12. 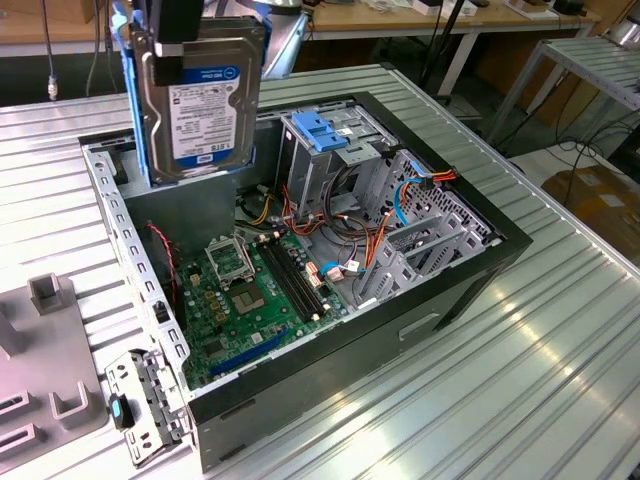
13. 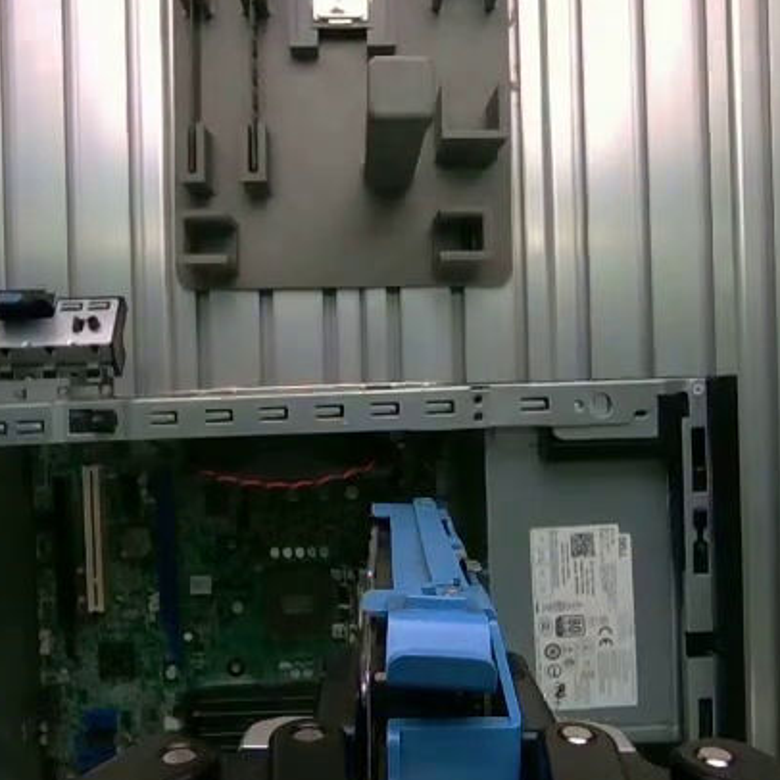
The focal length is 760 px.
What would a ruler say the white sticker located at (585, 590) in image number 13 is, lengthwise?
Approx. 8 centimeters
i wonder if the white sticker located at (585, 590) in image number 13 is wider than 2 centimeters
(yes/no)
Yes
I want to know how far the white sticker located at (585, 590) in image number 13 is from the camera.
Approx. 32 centimeters
